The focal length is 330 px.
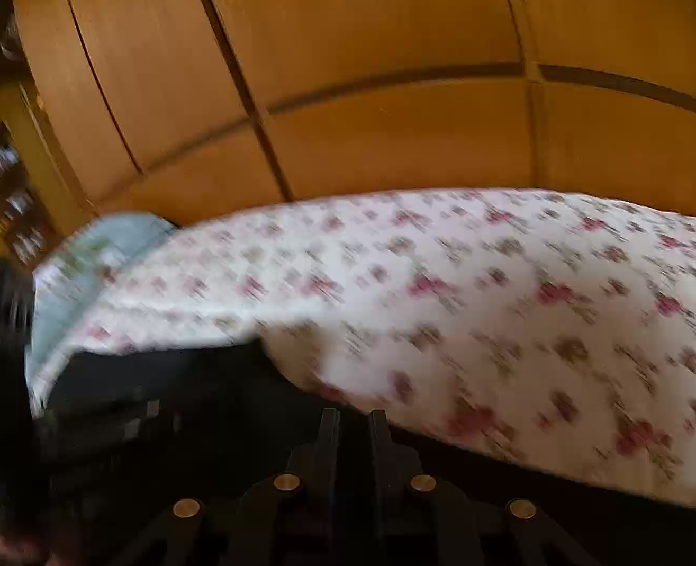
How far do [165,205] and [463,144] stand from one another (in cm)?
69.2

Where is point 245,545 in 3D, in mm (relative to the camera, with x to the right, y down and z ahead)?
(-21, 51, 47)

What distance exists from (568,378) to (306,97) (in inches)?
19.15

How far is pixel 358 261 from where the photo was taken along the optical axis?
33.7cm

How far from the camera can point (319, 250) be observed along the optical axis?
0.378 metres

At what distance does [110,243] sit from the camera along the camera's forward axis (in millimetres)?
602

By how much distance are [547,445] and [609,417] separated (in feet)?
0.153

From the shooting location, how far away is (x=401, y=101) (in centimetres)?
40.1

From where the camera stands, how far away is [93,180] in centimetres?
76.3

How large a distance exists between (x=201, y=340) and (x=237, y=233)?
241 mm

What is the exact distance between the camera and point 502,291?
0.243 m

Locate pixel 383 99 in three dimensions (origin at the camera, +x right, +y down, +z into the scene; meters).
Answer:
(0.048, -0.260, 0.407)

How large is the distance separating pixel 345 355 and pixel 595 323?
19.3cm

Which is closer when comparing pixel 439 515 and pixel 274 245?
pixel 439 515

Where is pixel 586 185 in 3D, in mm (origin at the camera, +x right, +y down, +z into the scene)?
(325, -150, 350)

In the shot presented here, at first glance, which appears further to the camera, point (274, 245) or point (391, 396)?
point (274, 245)

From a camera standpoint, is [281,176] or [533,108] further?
[281,176]

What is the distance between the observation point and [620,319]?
18.2 cm

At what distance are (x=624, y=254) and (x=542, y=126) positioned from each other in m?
0.207

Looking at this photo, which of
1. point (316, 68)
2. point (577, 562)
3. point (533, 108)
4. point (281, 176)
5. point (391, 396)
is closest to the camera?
point (577, 562)

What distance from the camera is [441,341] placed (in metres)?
0.226

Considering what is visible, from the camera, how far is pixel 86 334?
0.435 metres

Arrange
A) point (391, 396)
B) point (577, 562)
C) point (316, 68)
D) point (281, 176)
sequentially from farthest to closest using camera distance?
point (281, 176) → point (316, 68) → point (391, 396) → point (577, 562)
